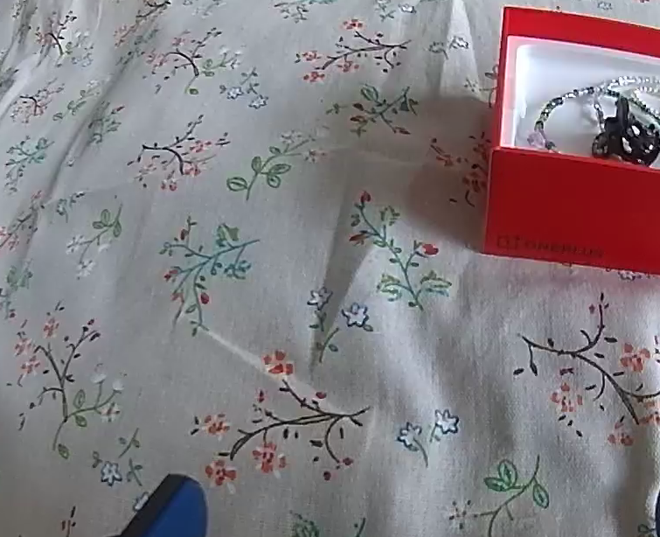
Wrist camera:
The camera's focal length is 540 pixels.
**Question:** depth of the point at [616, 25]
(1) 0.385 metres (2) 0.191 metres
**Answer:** 2

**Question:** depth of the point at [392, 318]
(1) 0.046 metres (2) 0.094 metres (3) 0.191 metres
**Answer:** 3

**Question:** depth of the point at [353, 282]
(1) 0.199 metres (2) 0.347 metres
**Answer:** 1

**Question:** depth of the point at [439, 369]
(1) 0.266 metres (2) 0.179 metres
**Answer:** 2

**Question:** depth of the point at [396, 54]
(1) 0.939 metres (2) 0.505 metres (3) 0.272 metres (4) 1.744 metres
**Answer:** 3

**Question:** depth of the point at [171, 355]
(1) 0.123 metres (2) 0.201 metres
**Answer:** 2

